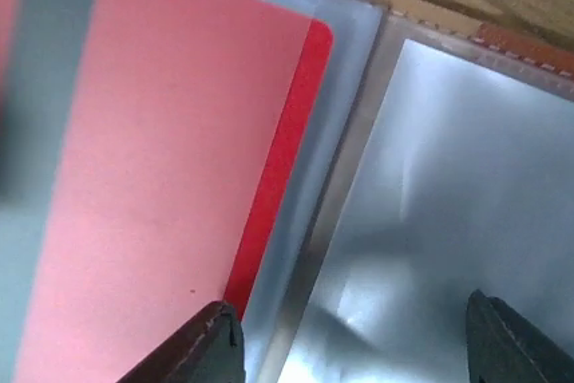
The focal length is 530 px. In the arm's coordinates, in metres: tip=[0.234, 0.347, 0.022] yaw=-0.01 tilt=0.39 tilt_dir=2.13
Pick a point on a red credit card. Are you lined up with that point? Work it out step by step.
Red credit card: at (141, 94)
Spot straight below the gripper: (359, 319)
Error right in the image ≈ -0.033 m
Error up in the image ≈ 0.044 m
Image right, in the arm's axes = (cos(yaw), sin(yaw)) = (cos(-0.01), sin(-0.01)) = (1.000, -0.010)
Image up, in the arm's axes = (-sin(yaw), cos(yaw)) = (0.010, 1.000)
Move = error right · image right + error up · image up = -0.033 · (1.000, -0.010) + 0.044 · (0.010, 1.000) = (-0.033, 0.044) m
Goal = tip + move = (0.234, 0.347) + (-0.033, 0.044) = (0.201, 0.391) m
Distance to move = √((-0.033)² + 0.044²) = 0.055 m
Lined up (within 0.02 m)? 0.055 ≥ 0.02, so no
